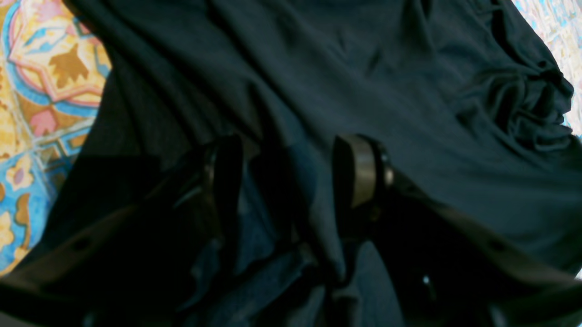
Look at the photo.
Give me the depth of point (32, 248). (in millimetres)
Approx. 112 mm.

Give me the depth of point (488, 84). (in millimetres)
Approx. 222 mm.

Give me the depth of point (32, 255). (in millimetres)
Approx. 110 mm.

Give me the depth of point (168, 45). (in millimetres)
Approx. 123 mm.

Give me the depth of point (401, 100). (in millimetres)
Approx. 183 mm.

